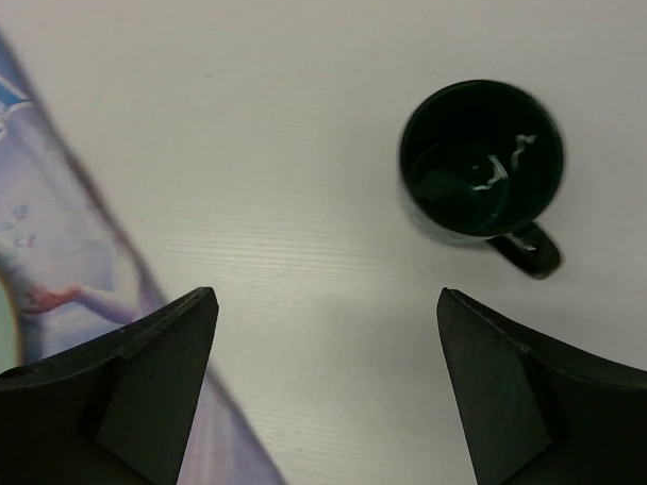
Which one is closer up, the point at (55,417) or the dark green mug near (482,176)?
point at (55,417)
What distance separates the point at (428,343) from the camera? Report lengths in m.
0.300
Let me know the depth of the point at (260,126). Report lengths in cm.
33.2
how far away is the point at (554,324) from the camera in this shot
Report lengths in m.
0.291
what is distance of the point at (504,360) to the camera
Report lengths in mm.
90
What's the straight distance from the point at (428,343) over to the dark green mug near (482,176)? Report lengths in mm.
126
